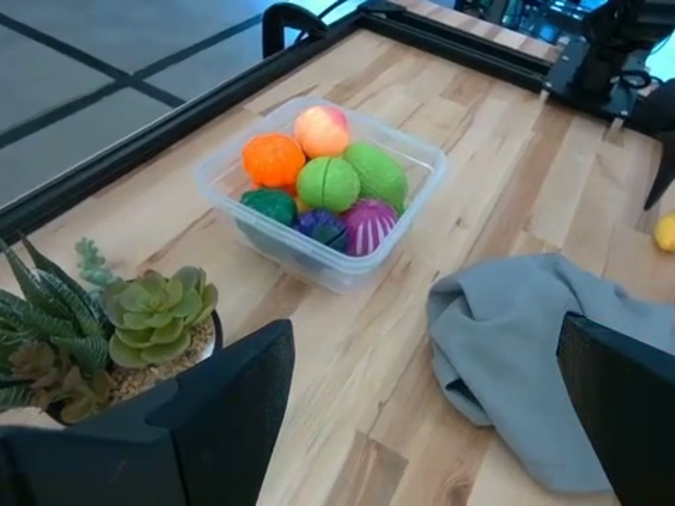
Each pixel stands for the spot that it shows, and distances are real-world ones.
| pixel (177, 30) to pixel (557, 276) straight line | 267 cm |
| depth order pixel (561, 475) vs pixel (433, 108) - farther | pixel (433, 108) |
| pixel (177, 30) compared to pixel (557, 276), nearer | pixel (557, 276) |
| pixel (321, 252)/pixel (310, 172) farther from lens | pixel (310, 172) |
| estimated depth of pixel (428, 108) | 59 cm |
